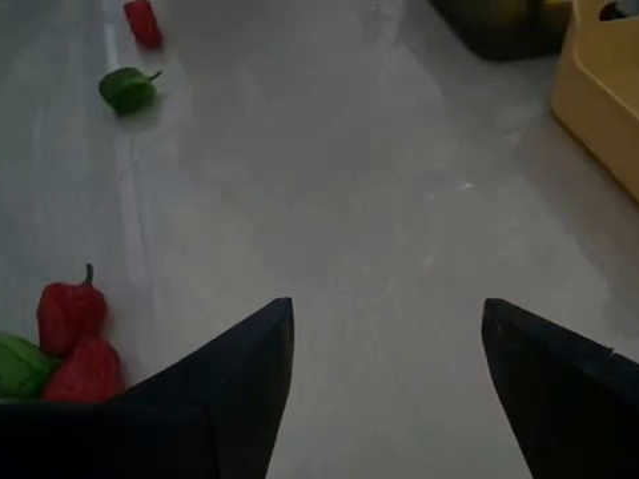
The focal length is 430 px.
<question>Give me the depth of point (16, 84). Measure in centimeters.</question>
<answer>33.7 centimeters</answer>
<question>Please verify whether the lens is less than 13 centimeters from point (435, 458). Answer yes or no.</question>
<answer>no</answer>
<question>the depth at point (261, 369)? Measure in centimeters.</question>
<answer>8.0 centimeters</answer>
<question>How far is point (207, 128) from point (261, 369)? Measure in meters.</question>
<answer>0.263 meters</answer>
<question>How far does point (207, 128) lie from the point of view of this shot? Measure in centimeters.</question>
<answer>31.2 centimeters</answer>
